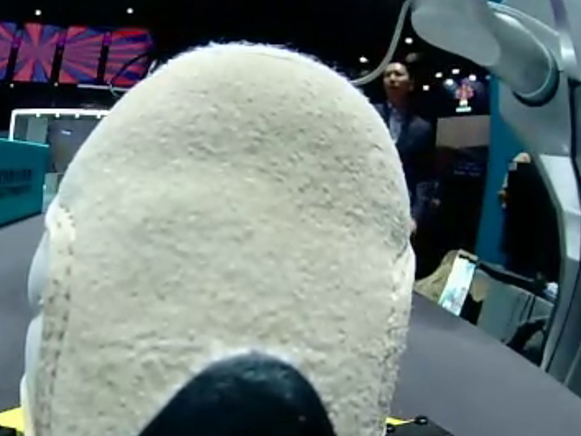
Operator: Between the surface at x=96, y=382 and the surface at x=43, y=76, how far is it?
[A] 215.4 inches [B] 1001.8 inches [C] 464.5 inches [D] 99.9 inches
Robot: [A] 215.4 inches
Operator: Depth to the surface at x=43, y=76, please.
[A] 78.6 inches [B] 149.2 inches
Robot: [B] 149.2 inches
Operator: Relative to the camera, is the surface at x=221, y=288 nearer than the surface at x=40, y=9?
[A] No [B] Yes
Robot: [B] Yes
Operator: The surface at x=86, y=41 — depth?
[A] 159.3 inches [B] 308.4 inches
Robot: [A] 159.3 inches
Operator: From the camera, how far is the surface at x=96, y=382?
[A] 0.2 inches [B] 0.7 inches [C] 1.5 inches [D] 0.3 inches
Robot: [C] 1.5 inches
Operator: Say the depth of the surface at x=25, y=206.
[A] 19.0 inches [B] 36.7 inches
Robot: [A] 19.0 inches
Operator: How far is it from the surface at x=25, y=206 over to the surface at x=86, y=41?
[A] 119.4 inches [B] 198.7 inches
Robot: [B] 198.7 inches
